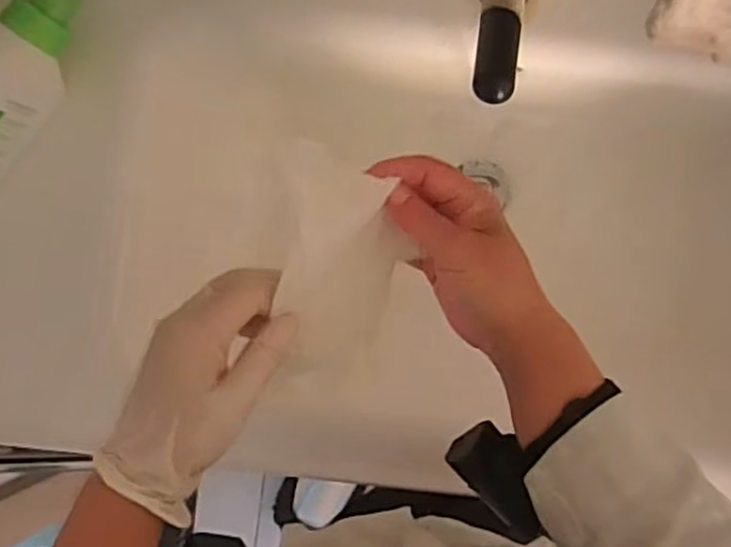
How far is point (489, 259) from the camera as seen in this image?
0.377 meters

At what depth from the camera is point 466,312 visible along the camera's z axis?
0.398 metres

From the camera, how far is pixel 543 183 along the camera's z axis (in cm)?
69.2

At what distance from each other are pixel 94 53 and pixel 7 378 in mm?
290

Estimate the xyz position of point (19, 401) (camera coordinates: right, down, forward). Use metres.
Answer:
(-0.289, 0.108, 0.660)

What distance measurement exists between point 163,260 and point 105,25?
217 millimetres

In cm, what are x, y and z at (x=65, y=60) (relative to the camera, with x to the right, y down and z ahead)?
(-24.7, -18.3, 62.7)

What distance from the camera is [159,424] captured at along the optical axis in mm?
378

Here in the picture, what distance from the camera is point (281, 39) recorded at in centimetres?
65.8

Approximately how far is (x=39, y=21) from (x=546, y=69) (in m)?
0.437

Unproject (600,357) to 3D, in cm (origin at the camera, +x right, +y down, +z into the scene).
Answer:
(24.0, 8.4, 67.1)

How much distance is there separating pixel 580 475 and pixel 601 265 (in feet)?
1.167

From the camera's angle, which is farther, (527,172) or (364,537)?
(527,172)

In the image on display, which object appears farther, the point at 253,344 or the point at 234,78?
the point at 234,78

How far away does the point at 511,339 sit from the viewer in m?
0.382

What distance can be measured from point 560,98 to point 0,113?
0.480 m

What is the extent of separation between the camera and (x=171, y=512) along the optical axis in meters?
0.383

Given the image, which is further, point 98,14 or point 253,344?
point 98,14

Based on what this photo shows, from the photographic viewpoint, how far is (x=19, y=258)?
0.652 m

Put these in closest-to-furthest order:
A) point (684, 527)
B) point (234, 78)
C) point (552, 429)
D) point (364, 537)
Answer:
point (684, 527) → point (552, 429) → point (364, 537) → point (234, 78)

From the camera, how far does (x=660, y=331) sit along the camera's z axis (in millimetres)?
633

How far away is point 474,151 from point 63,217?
15.24 inches

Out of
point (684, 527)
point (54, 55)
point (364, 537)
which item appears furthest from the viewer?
point (54, 55)
